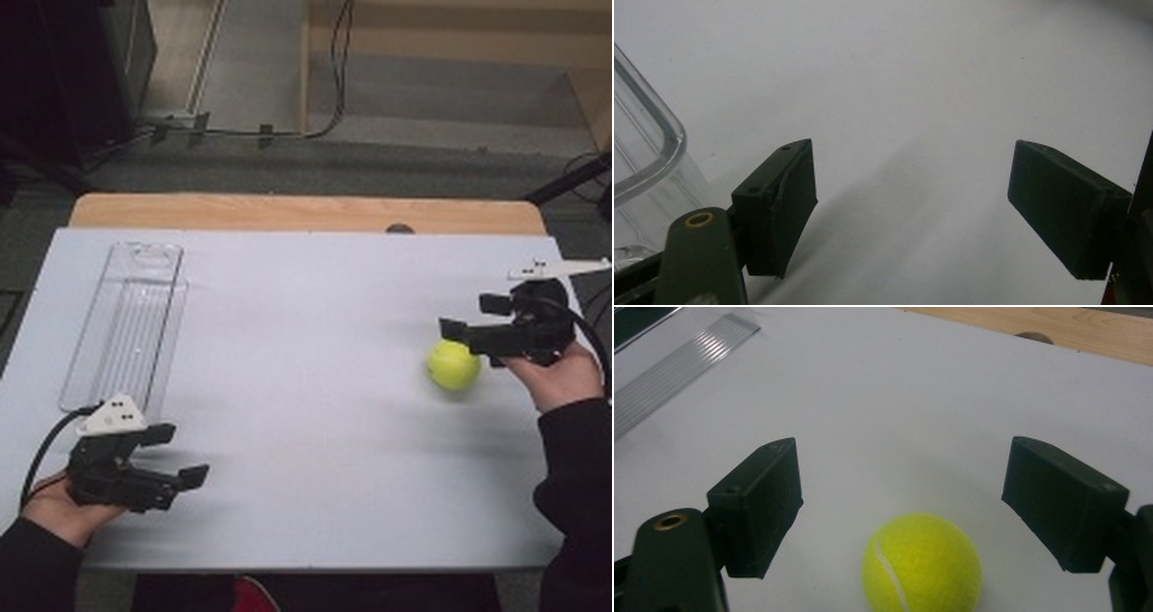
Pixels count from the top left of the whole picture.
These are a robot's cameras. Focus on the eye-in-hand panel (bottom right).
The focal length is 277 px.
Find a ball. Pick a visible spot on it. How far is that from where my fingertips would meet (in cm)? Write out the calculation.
Where the fingertips would meet: pixel (904, 475), depth ~ 11.2 cm
Ball: pixel (923, 565), depth ~ 13.1 cm
Ahead = object depth - fingertip depth = 13.1 - 11.2 = 1.9 cm
Right of the fingertips ~ 1.0 cm
Down from the fingertips ~ 4.4 cm
Total distance = sqrt(ahead**2 + right**2 + down**2) = sqrt(1.9**2 + 1.0**2 + 4.4**2) = 4.9 cm
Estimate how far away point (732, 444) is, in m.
0.286
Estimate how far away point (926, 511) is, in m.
0.211
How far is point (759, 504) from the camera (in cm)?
7.2
